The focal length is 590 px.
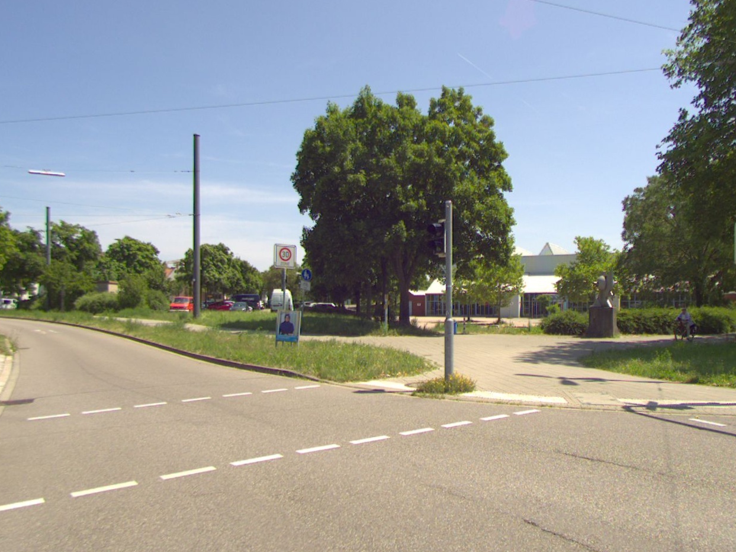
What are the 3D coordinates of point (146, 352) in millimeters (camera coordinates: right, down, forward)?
(-6863, 2288, 18322)

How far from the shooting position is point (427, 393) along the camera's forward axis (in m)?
9.58

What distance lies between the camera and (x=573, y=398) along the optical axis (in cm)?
925

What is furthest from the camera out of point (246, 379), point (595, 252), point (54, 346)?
point (595, 252)

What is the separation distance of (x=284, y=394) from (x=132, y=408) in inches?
92.9

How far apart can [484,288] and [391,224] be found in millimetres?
43471

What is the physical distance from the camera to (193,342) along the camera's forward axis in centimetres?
1931

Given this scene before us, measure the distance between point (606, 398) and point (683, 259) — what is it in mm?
36470

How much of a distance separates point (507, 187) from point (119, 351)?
22.4 metres

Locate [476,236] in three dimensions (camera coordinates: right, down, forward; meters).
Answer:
(6.57, -2.30, 35.43)

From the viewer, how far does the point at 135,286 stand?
53.4 metres

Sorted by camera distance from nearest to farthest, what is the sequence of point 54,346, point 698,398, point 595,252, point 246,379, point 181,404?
point 181,404 < point 698,398 < point 246,379 < point 54,346 < point 595,252

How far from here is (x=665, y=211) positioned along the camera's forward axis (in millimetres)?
45064

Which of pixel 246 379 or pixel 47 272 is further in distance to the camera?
pixel 47 272

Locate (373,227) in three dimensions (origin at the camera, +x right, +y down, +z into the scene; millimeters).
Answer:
(277, -2248, 28238)

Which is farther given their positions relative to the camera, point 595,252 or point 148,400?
point 595,252

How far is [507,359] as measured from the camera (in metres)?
16.5

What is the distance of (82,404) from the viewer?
9.10 m

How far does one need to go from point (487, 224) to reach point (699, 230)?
966cm

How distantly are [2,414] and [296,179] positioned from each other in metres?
25.6

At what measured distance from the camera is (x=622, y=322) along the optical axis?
30.1m

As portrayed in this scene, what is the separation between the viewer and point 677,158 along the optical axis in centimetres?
2392

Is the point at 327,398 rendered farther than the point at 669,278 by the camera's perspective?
No
